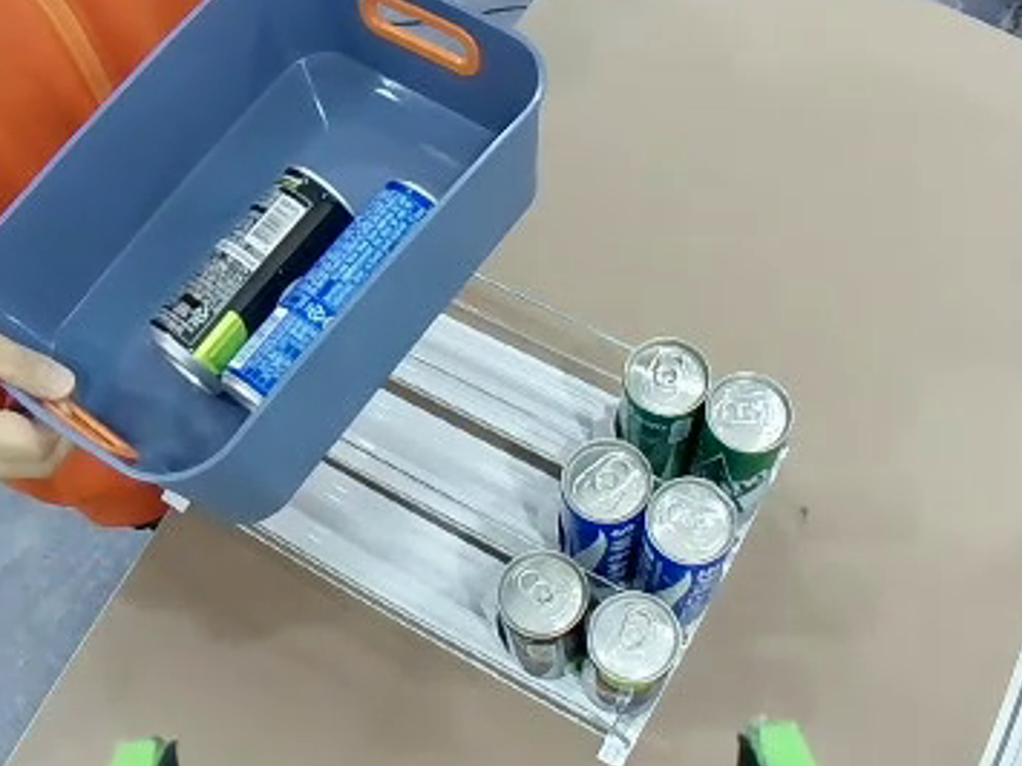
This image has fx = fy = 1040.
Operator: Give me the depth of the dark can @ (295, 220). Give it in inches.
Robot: Approx. 19.6 inches
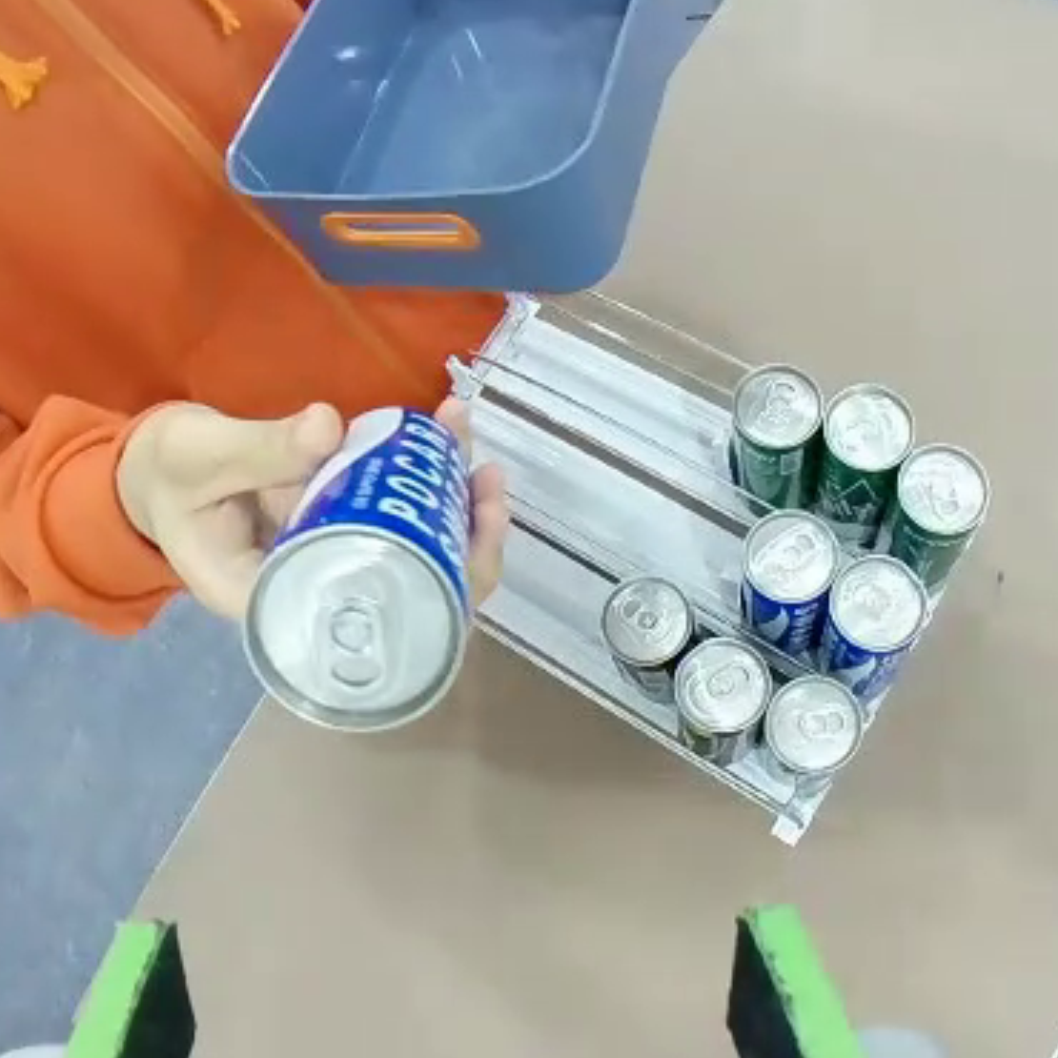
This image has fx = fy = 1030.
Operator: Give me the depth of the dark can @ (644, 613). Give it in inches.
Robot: Approx. 21.9 inches
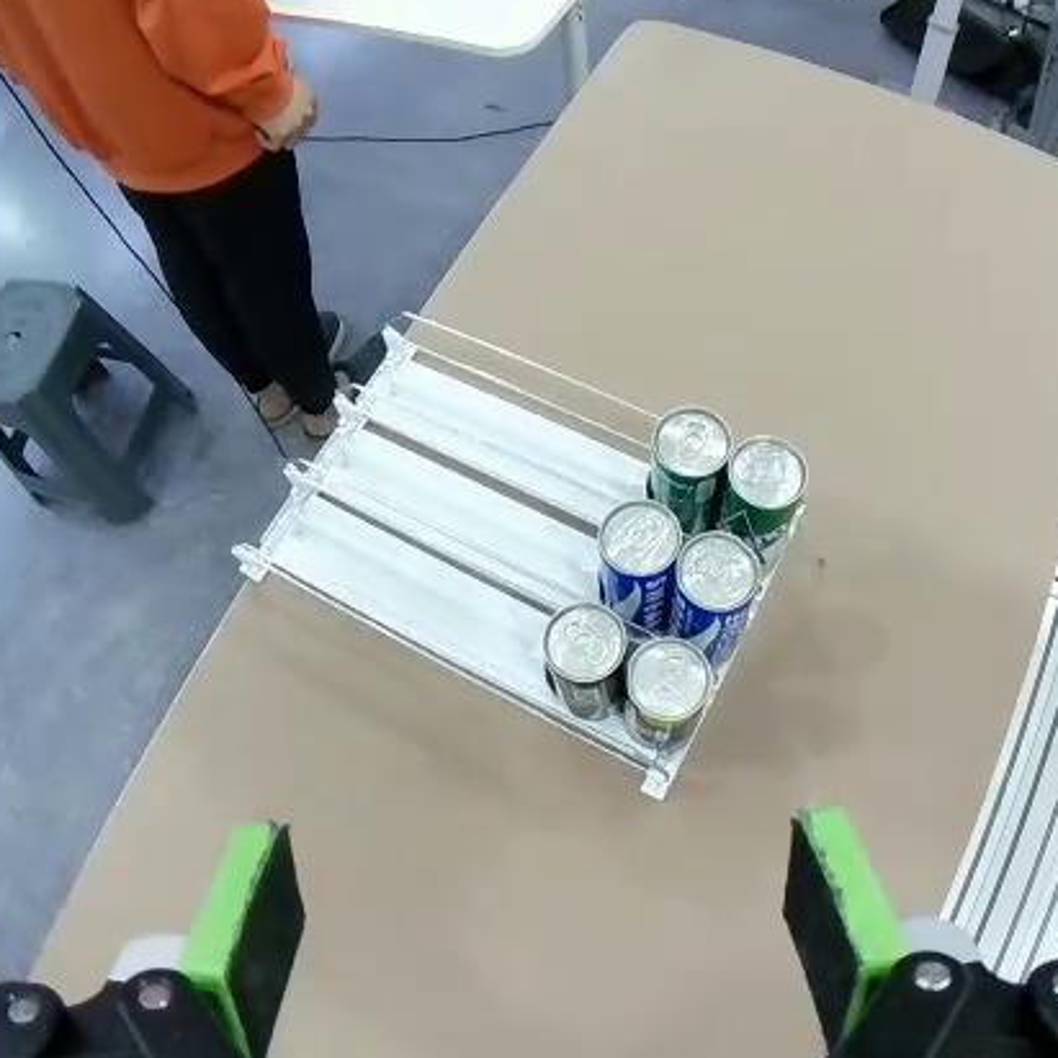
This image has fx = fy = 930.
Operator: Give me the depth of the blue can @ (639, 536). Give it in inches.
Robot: Approx. 22.3 inches
